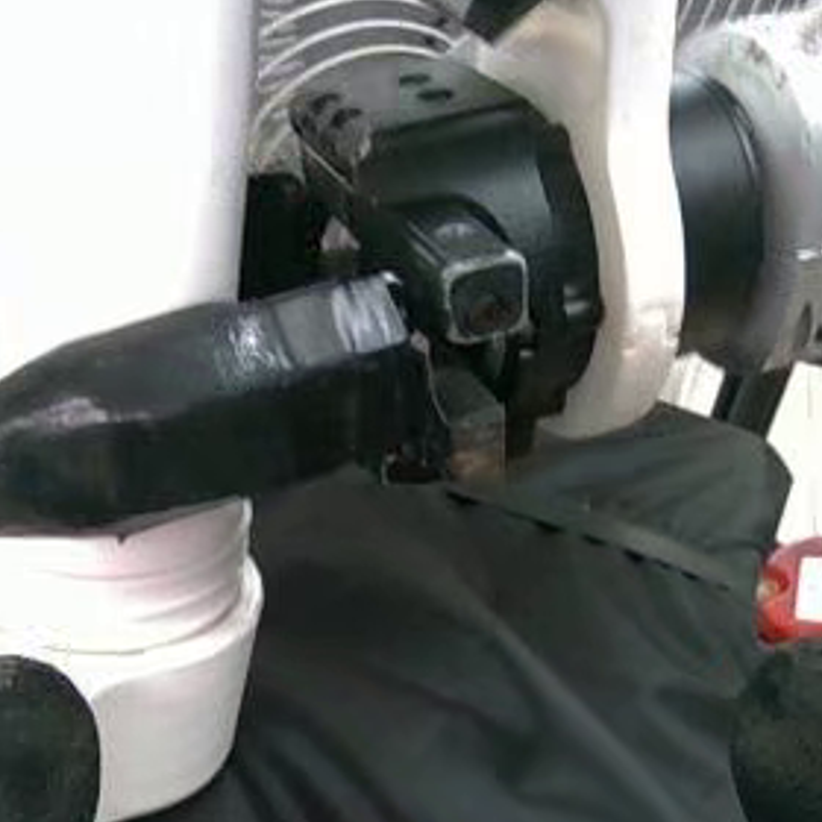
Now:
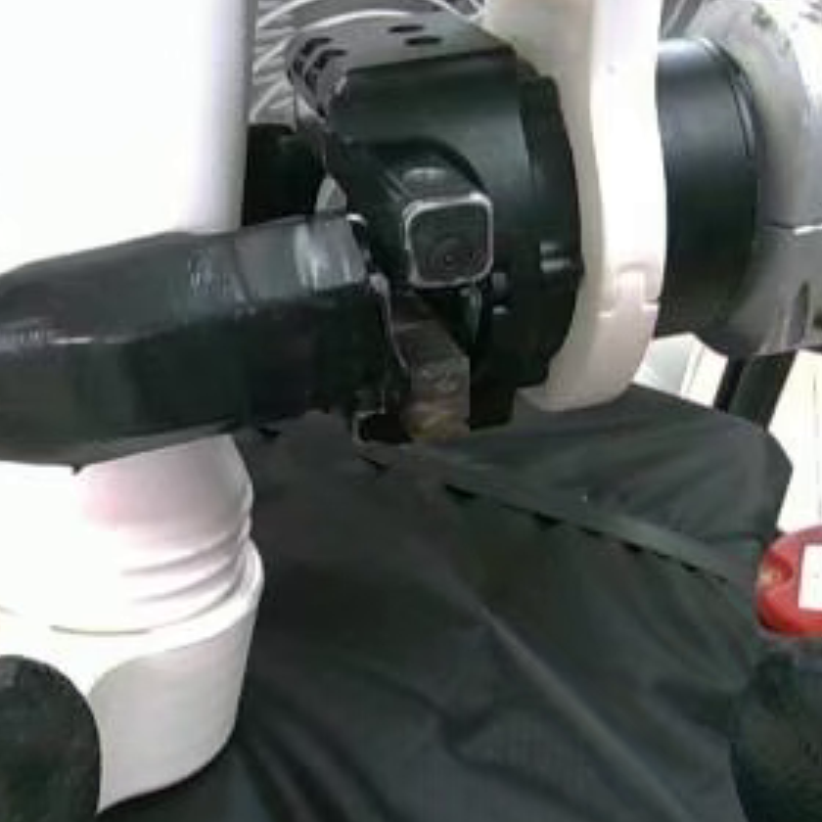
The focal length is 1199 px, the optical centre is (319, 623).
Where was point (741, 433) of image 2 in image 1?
[740, 442]
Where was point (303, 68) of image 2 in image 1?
moved
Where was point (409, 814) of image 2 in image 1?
[413, 818]
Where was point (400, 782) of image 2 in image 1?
[404, 785]
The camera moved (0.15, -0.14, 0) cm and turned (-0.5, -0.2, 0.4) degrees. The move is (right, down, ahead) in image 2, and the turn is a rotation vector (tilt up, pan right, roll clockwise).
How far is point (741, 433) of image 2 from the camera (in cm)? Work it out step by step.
Same point in image 1: (740, 442)
Lens distortion: small
Without the rotation = (740, 442) rotated by (0.5, 0.2, -0.4) degrees = (744, 428)
Parallax in y = 428 − 433 = -5 px, too small to triangulate
Depth by eye ≈ 37.9 cm
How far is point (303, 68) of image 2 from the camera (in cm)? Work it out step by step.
Same point in image 1: it moved, so can't triangulate
Depth by eye ≈ 18.1 cm
